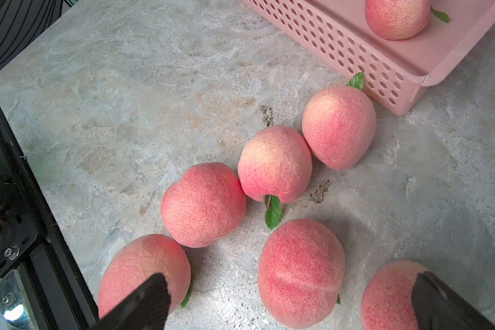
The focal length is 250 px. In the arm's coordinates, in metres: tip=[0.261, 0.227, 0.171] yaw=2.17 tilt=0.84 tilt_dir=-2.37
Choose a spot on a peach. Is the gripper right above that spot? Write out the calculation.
Peach: pixel (300, 270)
Where the gripper would land: (311, 266)
Gap right in the picture ≈ -0.009 m
Gap up in the picture ≈ -0.004 m
Picture right, in the arm's axes = (cos(yaw), sin(yaw)) = (cos(2.17), sin(2.17)) = (-0.564, 0.826)
Picture up, in the arm's axes = (-sin(yaw), cos(yaw)) = (-0.826, -0.564)
Move = gap right · picture right + gap up · picture up = -0.009 · (-0.564, 0.826) + (-0.004) · (-0.826, -0.564) = (0.008, -0.005) m
Goal = tip + move = (0.261, 0.227) + (0.008, -0.005) = (0.269, 0.222) m
Distance to move = √(0.008² + (-0.005)²) = 0.009 m
Lined up (within 0.02 m)? 0.009 < 0.02, so yes
